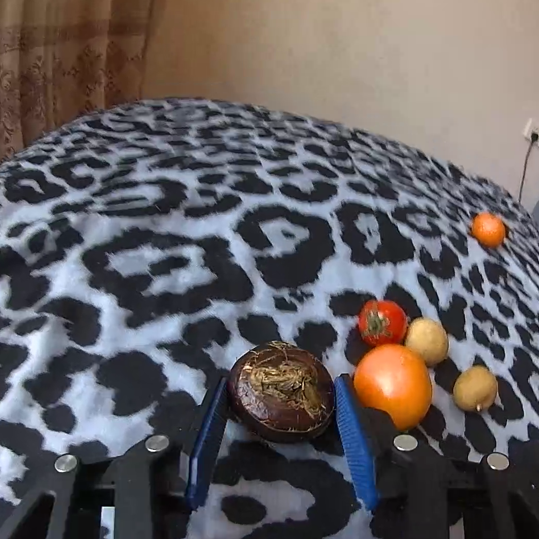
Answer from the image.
If a vertical line is drawn on the image halfway between the tomato near 383,320 and the dark brown fruit near 280,388, is the tomato near 383,320 to its right or left?
Right.
To set a block down between the tomato near 383,320 and the dark brown fruit near 280,388 in the image, which side of the tomato near 383,320 should it go on, left or right?
Left.
